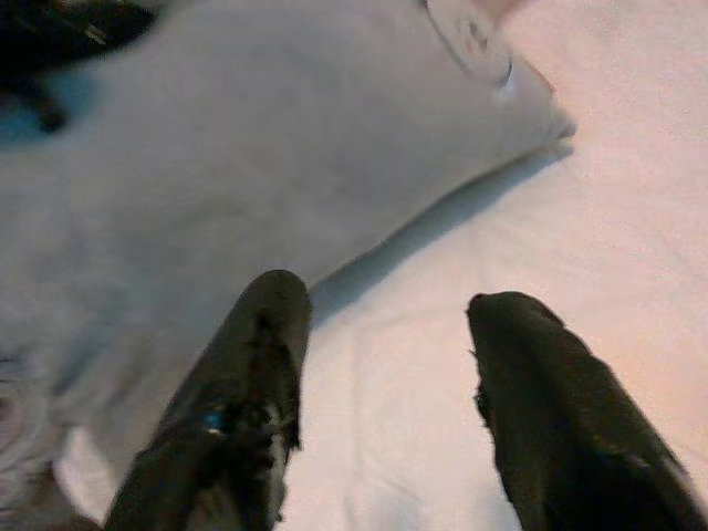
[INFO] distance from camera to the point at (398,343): 26.9 centimeters
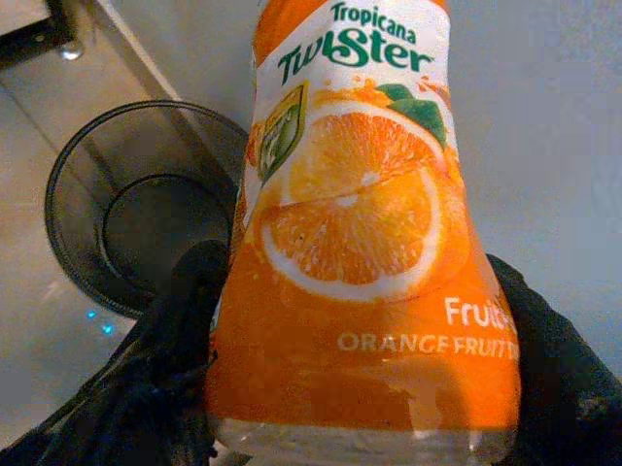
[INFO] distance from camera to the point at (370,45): 7.5 centimeters
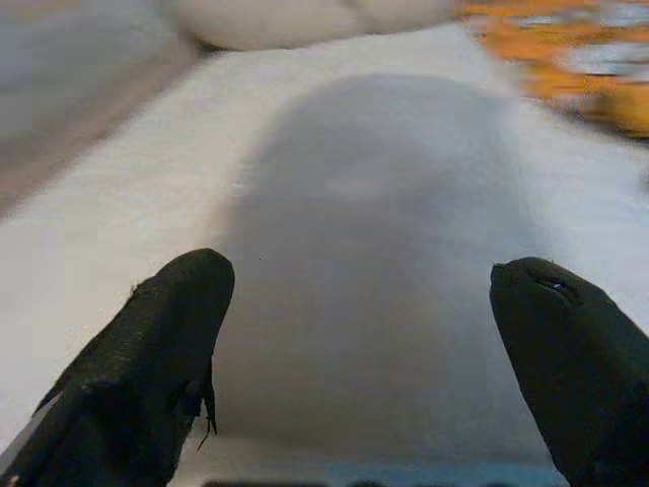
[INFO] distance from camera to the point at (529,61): 72.7 centimeters
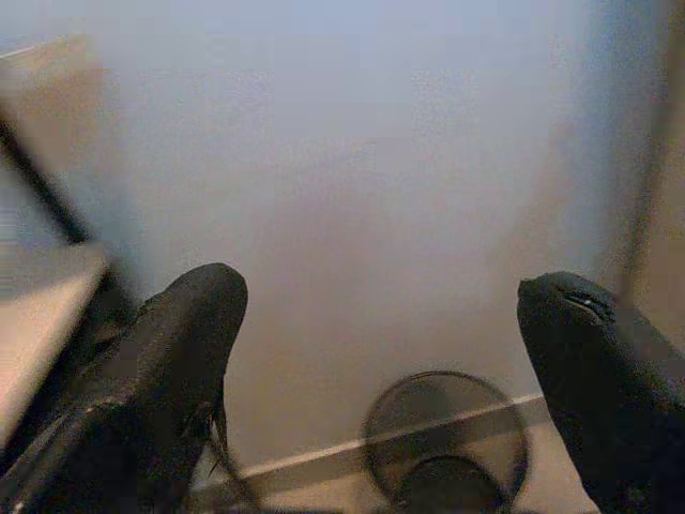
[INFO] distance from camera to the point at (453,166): 57.3 centimeters
